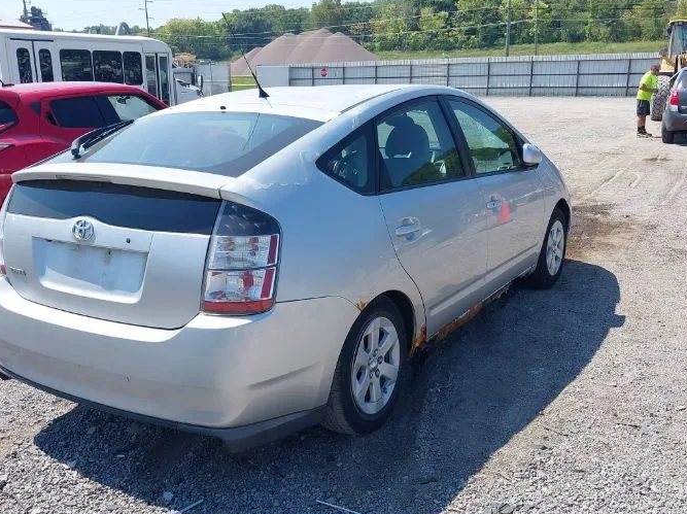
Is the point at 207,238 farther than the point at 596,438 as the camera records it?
No

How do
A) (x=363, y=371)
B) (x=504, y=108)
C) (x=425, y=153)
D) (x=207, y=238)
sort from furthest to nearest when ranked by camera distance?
(x=504, y=108)
(x=425, y=153)
(x=363, y=371)
(x=207, y=238)

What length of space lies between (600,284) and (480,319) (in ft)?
4.84

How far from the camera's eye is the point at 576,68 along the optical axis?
3792cm

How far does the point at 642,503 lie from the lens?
3.14 meters

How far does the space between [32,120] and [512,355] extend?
5432 mm

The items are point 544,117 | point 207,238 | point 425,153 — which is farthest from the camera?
point 544,117

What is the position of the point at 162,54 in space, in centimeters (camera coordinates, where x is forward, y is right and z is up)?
(1889, -460, 515)

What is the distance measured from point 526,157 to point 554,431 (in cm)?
224

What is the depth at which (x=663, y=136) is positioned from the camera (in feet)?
51.9

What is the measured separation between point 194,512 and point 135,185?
144 centimetres

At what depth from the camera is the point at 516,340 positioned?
4996 millimetres

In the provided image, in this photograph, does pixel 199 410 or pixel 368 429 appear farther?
pixel 368 429

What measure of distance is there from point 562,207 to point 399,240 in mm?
2874

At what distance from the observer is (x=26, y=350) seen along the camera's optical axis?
344 cm

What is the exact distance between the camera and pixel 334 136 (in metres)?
3.66

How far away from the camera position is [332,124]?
3.73 metres

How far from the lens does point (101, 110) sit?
27.0ft

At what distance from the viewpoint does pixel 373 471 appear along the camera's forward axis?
346cm

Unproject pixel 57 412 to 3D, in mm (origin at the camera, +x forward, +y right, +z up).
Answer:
(4080, -1579, -859)

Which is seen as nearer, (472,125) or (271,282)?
(271,282)

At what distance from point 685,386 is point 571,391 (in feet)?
2.26

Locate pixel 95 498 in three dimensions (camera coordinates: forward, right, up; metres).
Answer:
(3.28, -1.11, -1.07)
